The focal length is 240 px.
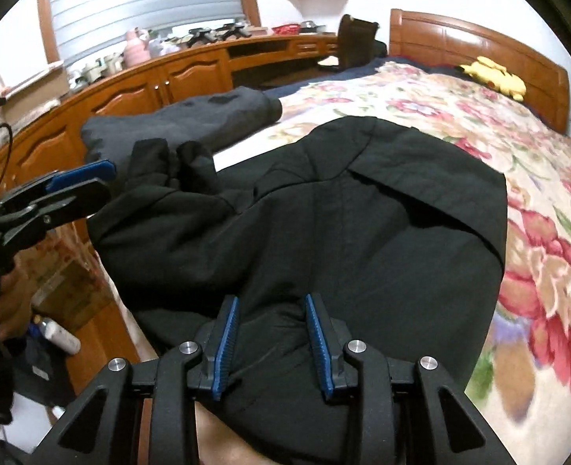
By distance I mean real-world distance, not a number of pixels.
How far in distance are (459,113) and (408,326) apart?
76.6 centimetres

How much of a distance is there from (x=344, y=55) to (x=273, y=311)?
4.401ft

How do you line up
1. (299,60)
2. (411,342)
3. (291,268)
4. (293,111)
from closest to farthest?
(411,342), (291,268), (293,111), (299,60)

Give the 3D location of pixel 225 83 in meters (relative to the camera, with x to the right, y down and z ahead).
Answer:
(-0.287, -0.746, 1.025)

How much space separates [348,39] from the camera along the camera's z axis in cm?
94.0

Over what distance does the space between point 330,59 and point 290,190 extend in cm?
165.5

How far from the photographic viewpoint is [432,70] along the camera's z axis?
105.5 cm

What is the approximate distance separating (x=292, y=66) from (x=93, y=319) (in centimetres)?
182.5

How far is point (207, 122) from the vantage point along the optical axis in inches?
15.00

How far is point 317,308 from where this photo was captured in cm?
9.9

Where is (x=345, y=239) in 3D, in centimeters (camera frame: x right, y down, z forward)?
(4.1, 0.5, 16.3)

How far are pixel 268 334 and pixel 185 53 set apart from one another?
1.172m

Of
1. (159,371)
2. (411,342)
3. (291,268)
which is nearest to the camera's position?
(159,371)

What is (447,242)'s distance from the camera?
0.493 ft

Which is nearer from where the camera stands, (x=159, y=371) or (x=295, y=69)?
(x=159, y=371)

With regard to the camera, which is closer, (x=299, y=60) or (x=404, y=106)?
(x=404, y=106)

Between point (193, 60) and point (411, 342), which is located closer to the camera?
point (411, 342)

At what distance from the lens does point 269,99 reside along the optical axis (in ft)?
1.399

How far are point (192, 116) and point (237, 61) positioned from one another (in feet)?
3.084

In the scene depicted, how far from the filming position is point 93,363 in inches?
24.84

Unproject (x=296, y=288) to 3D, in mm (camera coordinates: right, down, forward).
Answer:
(6, 32, 138)

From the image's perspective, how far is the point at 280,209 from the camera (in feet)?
0.525

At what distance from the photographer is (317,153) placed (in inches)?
8.11
